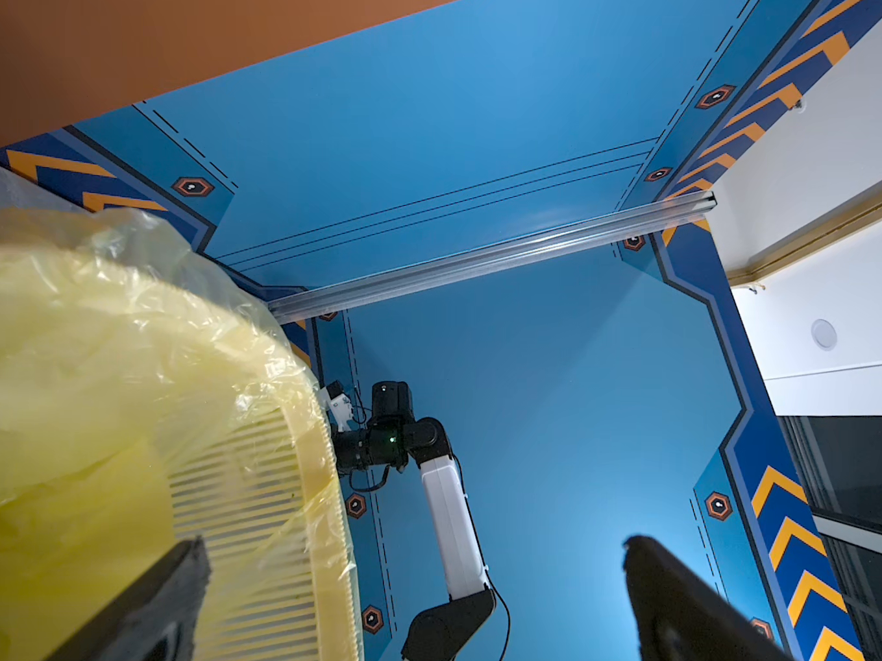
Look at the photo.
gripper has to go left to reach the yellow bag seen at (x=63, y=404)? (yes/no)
yes
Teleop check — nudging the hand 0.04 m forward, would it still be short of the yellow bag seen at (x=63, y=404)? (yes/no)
yes
